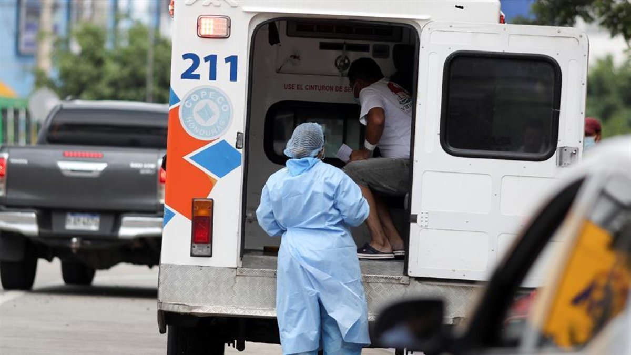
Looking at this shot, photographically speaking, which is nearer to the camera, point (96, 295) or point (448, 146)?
point (448, 146)

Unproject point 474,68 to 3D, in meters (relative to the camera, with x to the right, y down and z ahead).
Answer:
(0.85, -0.58, 13.92)

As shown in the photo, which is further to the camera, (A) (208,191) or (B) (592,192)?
(A) (208,191)

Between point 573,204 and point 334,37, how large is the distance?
12380mm

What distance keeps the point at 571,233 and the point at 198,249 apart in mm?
8158

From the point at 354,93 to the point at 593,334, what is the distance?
12098 millimetres

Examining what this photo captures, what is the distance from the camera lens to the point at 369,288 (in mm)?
14156

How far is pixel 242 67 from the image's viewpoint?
1405 centimetres

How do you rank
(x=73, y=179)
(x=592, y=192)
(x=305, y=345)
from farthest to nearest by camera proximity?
(x=73, y=179)
(x=305, y=345)
(x=592, y=192)

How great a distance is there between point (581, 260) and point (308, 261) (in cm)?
807

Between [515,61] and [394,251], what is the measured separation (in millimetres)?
2575

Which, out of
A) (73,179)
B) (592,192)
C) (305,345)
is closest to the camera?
(592,192)

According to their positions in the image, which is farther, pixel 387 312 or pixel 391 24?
pixel 391 24

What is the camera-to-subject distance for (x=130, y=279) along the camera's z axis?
32.1 meters

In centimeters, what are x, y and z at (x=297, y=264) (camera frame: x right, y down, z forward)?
(-9, 46, 1385)

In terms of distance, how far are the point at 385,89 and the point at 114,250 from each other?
9.35 metres

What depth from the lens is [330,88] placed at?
744 inches

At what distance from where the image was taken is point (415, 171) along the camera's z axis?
13969 millimetres

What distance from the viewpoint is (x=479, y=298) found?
655 centimetres

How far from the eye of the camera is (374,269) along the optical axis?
1500 centimetres

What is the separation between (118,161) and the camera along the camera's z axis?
24.7 metres

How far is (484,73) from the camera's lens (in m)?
13.9

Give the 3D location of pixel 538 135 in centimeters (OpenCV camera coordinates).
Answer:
(120, -22, 1400)
